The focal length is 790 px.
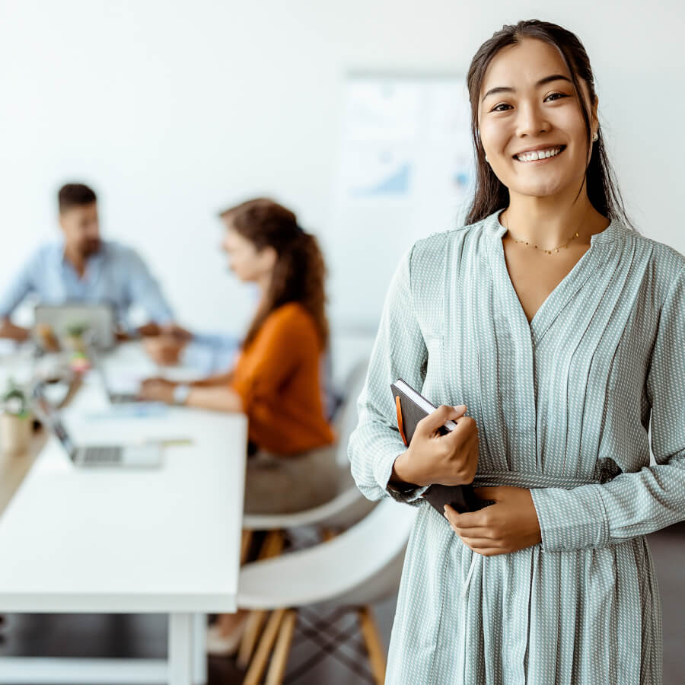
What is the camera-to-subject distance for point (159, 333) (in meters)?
3.79

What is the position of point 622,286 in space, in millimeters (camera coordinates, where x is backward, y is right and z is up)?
(-1035, 366, 73)

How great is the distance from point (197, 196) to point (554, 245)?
306 centimetres

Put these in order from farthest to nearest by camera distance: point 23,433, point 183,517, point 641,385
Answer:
point 23,433
point 183,517
point 641,385

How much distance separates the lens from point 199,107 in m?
3.79

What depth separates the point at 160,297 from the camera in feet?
12.6

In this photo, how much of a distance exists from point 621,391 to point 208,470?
131 cm

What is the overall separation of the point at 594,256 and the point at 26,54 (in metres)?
3.40

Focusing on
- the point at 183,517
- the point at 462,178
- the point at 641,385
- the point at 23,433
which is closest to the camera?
the point at 641,385

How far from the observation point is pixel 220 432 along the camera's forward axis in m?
2.45

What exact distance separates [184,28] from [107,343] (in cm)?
150

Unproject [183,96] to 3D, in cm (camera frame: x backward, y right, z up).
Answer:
(-377, -75, 117)

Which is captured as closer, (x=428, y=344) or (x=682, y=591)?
(x=428, y=344)

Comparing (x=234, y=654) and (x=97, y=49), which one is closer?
(x=234, y=654)

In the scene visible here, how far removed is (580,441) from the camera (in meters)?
1.04

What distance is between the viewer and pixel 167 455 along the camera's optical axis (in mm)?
2209

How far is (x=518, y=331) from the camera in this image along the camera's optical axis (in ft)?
3.45

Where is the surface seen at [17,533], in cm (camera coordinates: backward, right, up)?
(-170, -69, -41)

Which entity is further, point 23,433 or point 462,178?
point 462,178

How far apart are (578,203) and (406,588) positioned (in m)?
0.60

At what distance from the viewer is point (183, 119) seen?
3.81m

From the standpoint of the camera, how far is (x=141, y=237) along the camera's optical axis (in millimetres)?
3922

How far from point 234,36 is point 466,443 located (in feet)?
10.4
